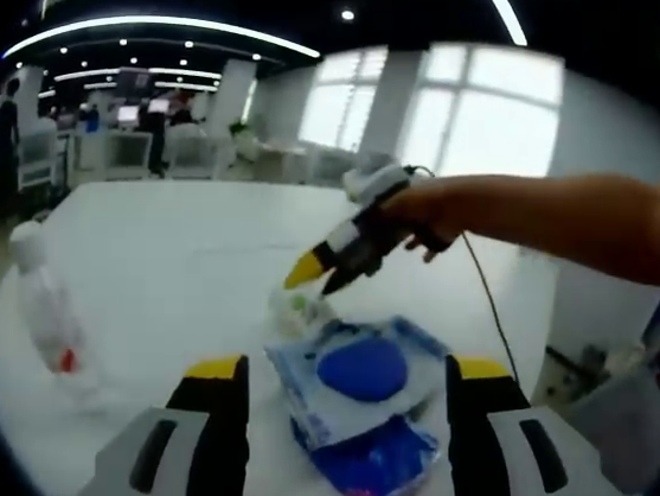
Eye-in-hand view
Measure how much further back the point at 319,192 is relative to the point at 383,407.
Looks like 98.0cm.
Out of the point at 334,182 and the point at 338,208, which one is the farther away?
The point at 334,182 is farther.
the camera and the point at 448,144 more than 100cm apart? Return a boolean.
true
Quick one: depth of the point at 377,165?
27.9cm, roughly.
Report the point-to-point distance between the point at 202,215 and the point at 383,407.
Somewhere around 60.2cm.
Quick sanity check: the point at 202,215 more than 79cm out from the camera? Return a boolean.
false
